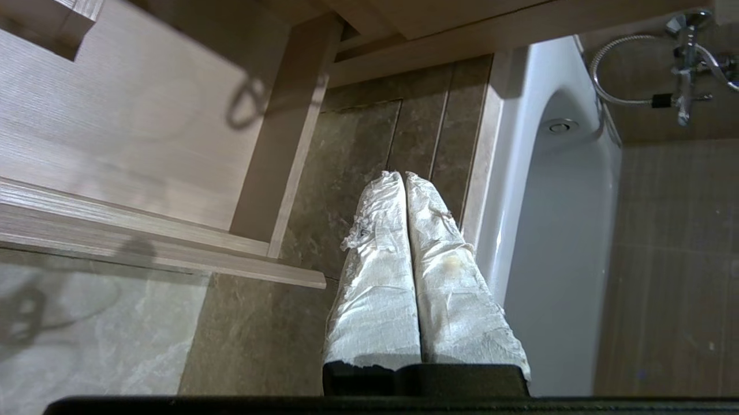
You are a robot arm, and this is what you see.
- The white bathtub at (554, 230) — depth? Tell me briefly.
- Around 99.3 cm.
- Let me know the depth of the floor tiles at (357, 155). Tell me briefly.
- It's about 63.1 cm away.
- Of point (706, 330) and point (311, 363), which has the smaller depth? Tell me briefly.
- Point (311, 363), I think.
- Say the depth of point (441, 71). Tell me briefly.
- Looks like 55.3 cm.
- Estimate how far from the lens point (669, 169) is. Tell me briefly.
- That's 104.9 cm.
